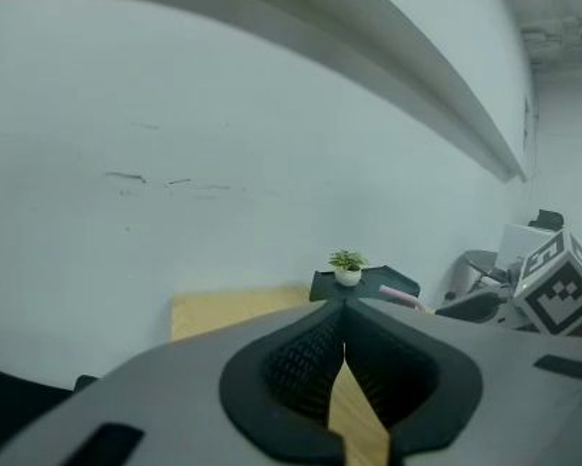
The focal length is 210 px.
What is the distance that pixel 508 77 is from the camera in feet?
2.254

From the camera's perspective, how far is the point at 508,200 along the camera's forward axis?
151.3 cm

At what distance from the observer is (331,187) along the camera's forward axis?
564 mm

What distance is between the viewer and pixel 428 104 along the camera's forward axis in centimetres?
63.2

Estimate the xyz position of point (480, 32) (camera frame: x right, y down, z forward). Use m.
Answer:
(0.792, -0.874, 0.450)

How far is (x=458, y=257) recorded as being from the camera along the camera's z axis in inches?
44.80

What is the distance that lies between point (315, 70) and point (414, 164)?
19.82 inches

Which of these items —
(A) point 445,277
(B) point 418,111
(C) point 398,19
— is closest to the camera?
(C) point 398,19

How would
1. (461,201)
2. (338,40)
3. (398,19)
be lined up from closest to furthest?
(398,19) → (338,40) → (461,201)

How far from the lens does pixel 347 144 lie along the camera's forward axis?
54.1cm

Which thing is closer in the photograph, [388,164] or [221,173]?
[221,173]

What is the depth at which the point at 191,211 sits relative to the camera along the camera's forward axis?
17.38 inches

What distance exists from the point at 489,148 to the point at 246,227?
5.400ft

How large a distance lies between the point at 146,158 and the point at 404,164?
74.9 centimetres

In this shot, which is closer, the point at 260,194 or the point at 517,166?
the point at 260,194

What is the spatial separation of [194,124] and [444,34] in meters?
0.744

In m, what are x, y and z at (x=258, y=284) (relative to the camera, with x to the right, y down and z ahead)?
(-0.083, 0.131, 0.559)

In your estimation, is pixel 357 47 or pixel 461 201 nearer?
pixel 357 47

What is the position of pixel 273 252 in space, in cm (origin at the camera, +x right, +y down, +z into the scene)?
(-4.5, 5.0, 55.0)

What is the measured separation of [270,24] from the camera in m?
0.354

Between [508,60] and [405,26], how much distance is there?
4.260ft

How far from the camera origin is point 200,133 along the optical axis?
1.301 ft

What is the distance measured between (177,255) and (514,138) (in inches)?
76.68
